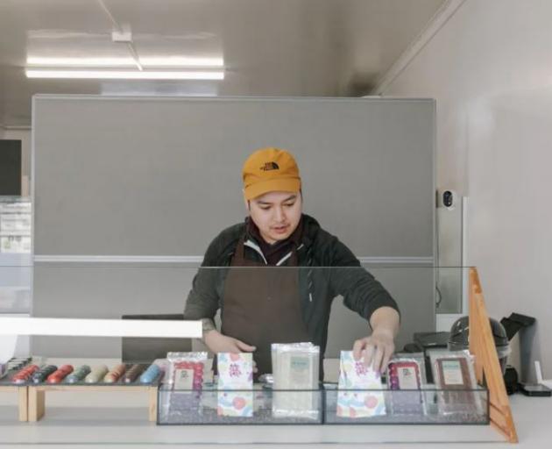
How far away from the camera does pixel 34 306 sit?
1415 mm

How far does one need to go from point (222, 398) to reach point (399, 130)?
6.77ft

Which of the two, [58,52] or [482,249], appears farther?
[58,52]

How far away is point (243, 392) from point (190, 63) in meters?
4.69

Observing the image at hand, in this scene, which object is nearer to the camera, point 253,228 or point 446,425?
point 446,425

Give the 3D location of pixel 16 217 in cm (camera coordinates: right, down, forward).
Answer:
(-154, -4, 377)

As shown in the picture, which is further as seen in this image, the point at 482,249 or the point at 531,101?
the point at 482,249

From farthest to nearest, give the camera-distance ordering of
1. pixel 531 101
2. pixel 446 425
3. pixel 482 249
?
1. pixel 482 249
2. pixel 531 101
3. pixel 446 425

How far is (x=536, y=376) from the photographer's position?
2139 mm

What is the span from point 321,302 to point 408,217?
1.69 meters

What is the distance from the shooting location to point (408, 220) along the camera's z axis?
3.02 m

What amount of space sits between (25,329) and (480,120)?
8.76 ft

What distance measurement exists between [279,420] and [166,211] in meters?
1.86

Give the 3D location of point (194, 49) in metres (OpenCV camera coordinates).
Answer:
(-0.65, -1.40, 5.11)

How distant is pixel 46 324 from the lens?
1398 millimetres

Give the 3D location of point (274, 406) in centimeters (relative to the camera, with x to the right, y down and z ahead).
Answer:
(0, 38, 132)

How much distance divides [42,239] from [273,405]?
1990 mm

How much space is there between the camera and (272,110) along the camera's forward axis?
3084 millimetres

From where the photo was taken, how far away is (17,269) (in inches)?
58.0

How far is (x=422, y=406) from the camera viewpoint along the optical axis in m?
1.34

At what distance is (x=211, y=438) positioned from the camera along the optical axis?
4.16 ft

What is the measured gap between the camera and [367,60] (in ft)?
17.9

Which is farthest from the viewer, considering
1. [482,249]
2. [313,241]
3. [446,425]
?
[482,249]
